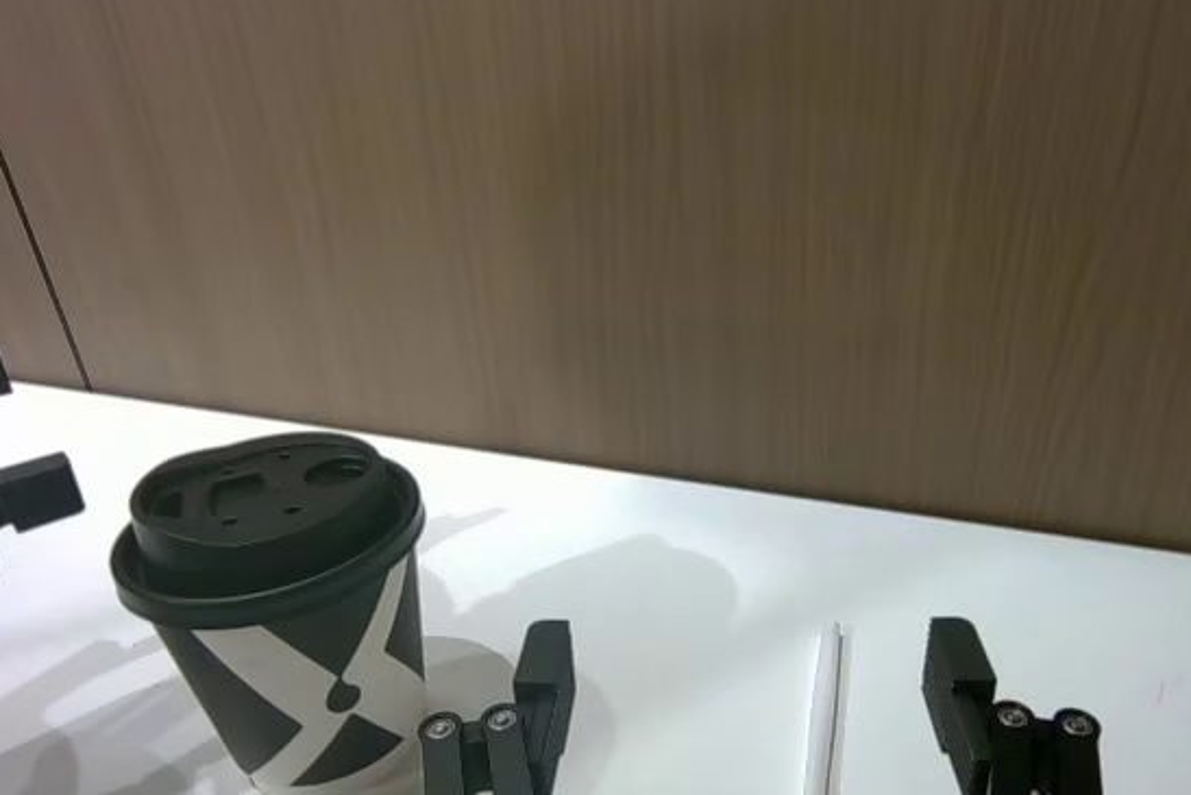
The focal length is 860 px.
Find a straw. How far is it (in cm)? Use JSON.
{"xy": [826, 713], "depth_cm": 32.0}
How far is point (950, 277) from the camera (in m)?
0.374
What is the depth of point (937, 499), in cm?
42.8
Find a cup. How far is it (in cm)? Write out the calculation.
Location: (288, 597)
Endpoints: (153, 626), (421, 626)
Apparent size = 421 - 153 = 268 px
True size ~ 7.9 cm
Distance = focal length * true size / apparent size = 860 * 7.9 / 268 = 25.4 cm
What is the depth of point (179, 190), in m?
0.494
